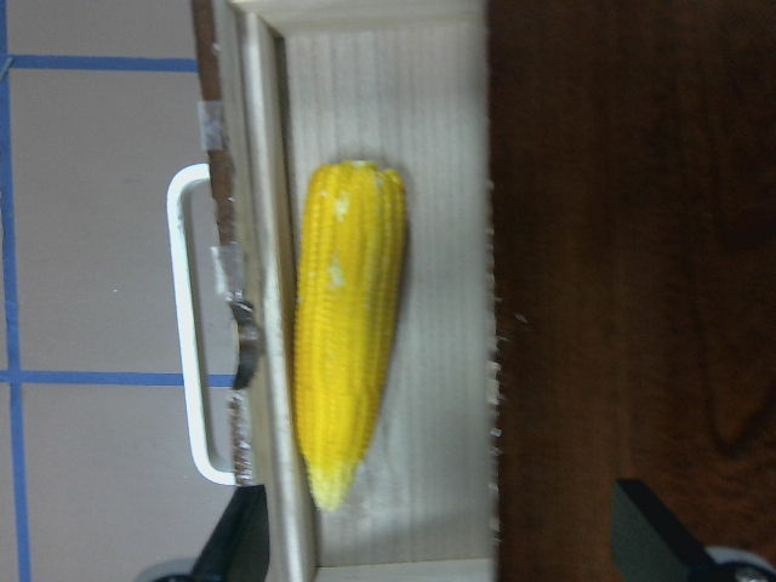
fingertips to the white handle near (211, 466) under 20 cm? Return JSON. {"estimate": false}
